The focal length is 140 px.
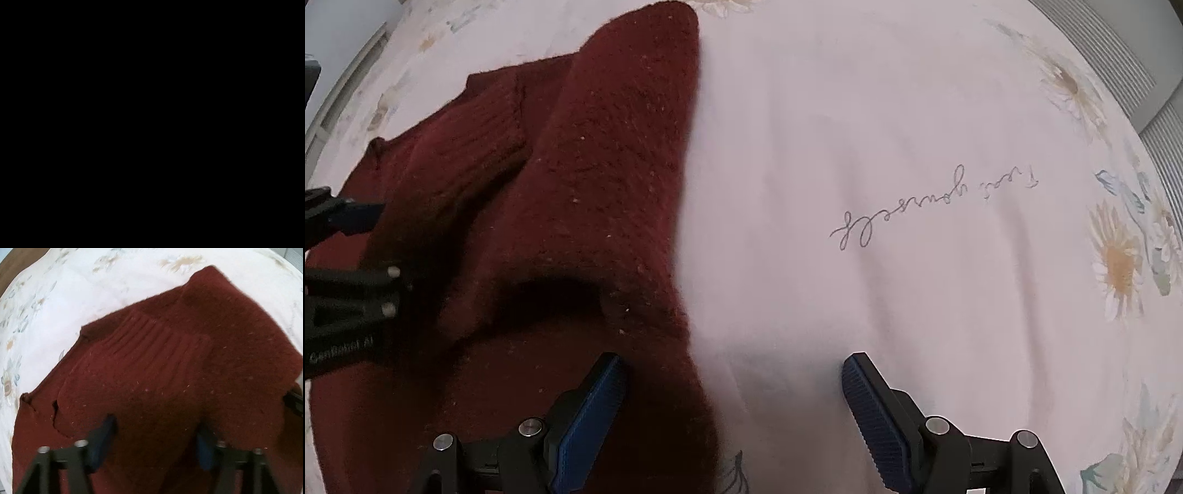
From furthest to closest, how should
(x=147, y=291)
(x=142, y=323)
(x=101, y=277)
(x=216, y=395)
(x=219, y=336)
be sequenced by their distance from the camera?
1. (x=101, y=277)
2. (x=147, y=291)
3. (x=142, y=323)
4. (x=219, y=336)
5. (x=216, y=395)

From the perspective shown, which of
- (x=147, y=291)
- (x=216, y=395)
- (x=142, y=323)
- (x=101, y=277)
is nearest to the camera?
(x=216, y=395)

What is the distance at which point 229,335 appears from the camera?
124 millimetres

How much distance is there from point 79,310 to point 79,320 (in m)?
0.030

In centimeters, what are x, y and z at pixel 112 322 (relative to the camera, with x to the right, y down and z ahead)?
(-5.3, -6.6, 17.1)

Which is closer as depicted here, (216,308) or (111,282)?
(216,308)

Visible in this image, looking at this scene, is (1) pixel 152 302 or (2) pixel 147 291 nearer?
(1) pixel 152 302

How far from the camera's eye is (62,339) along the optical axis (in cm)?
20.7

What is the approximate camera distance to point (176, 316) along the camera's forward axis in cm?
14.3

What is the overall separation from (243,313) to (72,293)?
34.6cm

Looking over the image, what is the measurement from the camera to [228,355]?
117 mm

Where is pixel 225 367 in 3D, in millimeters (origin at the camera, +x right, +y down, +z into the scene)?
(68, -4, 113)

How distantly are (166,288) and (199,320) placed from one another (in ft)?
0.305

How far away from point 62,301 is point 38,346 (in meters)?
0.126

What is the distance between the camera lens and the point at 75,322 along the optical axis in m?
0.210

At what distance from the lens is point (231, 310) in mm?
127

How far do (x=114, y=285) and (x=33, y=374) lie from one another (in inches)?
9.71

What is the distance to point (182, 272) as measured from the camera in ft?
0.617

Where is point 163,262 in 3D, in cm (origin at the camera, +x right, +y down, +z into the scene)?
(2.5, -21.4, 20.6)

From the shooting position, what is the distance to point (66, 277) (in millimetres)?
305

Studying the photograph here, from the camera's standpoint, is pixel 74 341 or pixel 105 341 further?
pixel 74 341

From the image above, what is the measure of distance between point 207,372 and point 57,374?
0.655ft

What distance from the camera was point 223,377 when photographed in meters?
0.110
